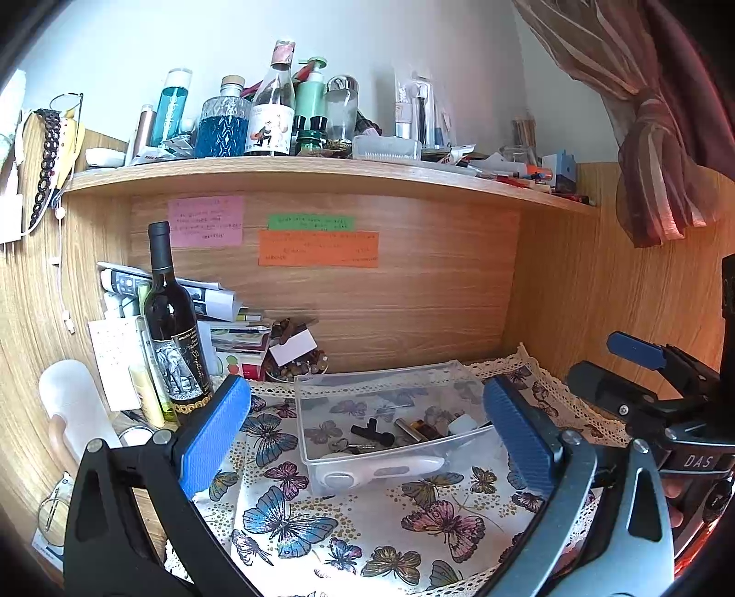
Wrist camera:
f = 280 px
Pixel (269, 290) lies at roughly 19 in from the camera.
In this image, the depth of pixel (460, 151) is roughly 10 in.
Of pixel (476, 175) and pixel (264, 527), the lower depth value goes to pixel (264, 527).
Seen from the camera, pixel (315, 246) lies at a depth of 18 in.
From the viewpoint of this photo, pixel (286, 220) is 17 in away.
The distance separating pixel (460, 151) and pixel (476, 175) is roughly 2 in.
The segment joining pixel (269, 290) and pixel (490, 315) has a length of 18 in.
Pixel (490, 315) lies at roughly 23 in from the camera.
